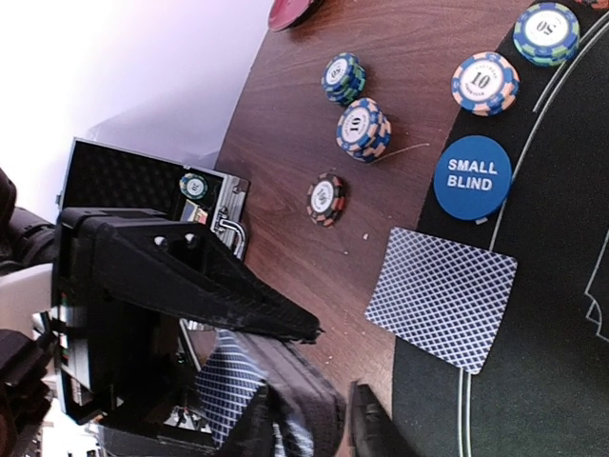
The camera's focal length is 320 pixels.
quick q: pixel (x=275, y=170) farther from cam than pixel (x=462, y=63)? yes
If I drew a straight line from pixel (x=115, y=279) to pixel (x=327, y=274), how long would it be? 17.7 cm
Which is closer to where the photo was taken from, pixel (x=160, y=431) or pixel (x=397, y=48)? pixel (x=160, y=431)
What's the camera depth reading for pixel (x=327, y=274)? 24.9 cm
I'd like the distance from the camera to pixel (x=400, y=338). 18.2 cm
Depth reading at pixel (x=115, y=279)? 9.1 cm
